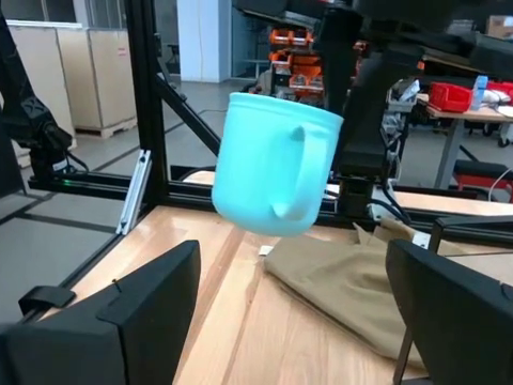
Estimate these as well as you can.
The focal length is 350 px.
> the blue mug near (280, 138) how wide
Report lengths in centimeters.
Roughly 7.9 cm.
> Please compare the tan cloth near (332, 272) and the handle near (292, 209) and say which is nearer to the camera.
The handle.
